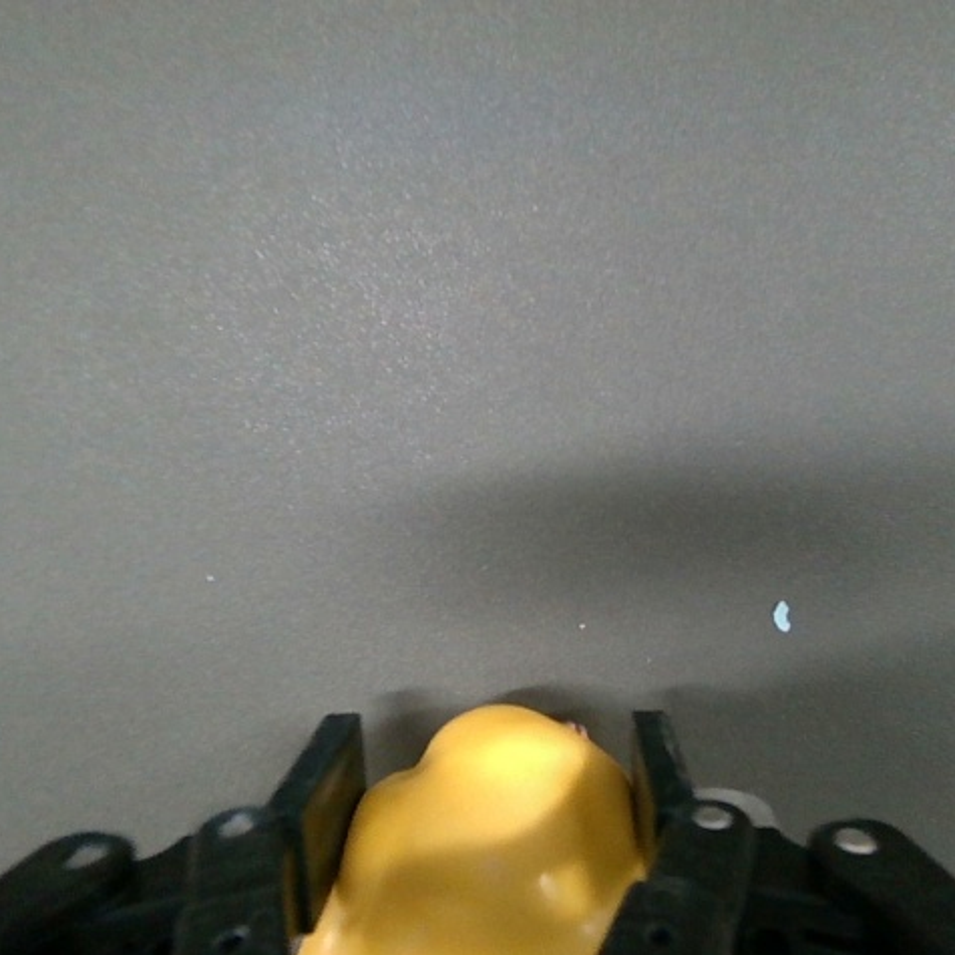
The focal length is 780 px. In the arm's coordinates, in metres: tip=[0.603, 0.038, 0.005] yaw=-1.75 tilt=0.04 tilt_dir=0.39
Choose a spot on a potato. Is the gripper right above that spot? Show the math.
Potato: at (483, 833)
Going straight down, the gripper lands at: (498, 785)
Offset right in the picture ≈ 0.000 m
Offset up in the picture ≈ 0.006 m (measured parallel to the ground, though from here the point appears below the landing spot)
Picture right, in the arm's axes = (cos(yaw), sin(yaw)) = (cos(-1.75), sin(-1.75)) = (-0.178, -0.984)
Picture up, in the arm's axes = (-sin(yaw), cos(yaw)) = (0.984, -0.178)
Move = offset right * picture right + offset up * picture up = 0.000 * (-0.178, -0.984) + 0.006 * (0.984, -0.178) = (0.006, -0.001) m
New position = tip + move = (0.603, 0.038) + (0.006, -0.001) = (0.609, 0.037) m
Length of the move = sqrt(0.006^2 + (-0.001)^2) = 0.006 m
Lined up (within 0.02 m)? 0.006 < 0.02, so yes
